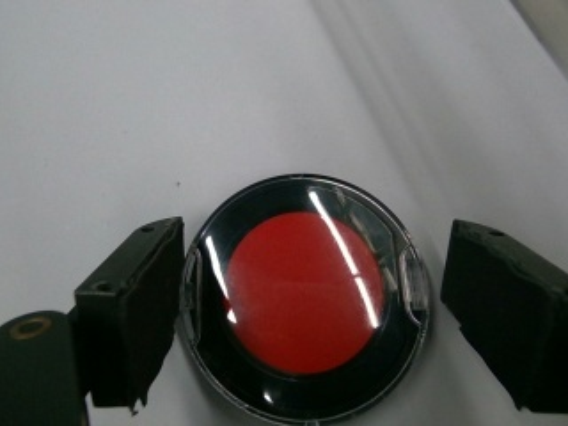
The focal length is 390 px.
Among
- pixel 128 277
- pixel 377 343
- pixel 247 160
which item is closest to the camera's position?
pixel 128 277

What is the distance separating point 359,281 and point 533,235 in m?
0.055

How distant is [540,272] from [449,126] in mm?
63

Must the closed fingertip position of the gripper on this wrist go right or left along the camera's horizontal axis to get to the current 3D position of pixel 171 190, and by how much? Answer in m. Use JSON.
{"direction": "left", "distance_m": 0.039}

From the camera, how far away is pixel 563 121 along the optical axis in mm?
121

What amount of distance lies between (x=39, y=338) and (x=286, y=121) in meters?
0.086

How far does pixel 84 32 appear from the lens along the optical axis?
0.128 meters

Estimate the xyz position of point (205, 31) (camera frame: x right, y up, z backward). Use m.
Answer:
(-0.026, 0.061, -0.128)

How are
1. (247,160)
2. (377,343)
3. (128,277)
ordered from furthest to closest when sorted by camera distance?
(247,160)
(377,343)
(128,277)

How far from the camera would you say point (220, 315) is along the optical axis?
0.095 meters

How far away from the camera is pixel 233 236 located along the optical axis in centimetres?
10.0

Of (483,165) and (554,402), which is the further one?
(483,165)

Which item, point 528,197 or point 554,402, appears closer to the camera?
point 554,402

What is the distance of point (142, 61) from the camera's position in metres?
0.125

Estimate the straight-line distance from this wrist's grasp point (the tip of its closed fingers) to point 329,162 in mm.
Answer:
25

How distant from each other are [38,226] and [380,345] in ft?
0.327

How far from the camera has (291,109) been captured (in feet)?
0.394

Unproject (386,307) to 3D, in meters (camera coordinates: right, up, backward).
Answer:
(0.025, -0.024, -0.096)

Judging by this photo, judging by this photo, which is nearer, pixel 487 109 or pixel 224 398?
pixel 224 398

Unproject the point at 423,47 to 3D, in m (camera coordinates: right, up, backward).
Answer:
(0.046, 0.055, -0.127)

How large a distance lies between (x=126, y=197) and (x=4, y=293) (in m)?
0.042

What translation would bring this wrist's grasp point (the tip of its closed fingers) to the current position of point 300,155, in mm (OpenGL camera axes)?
(-1, 26, -3)

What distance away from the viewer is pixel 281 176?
10.4cm

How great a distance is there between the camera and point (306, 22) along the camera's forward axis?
13.0cm

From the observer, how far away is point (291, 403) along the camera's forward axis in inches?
3.57

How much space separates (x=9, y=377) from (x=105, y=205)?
6.7 cm

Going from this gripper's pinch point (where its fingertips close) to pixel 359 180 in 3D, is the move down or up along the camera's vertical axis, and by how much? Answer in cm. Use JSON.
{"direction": "up", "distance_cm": 1.8}
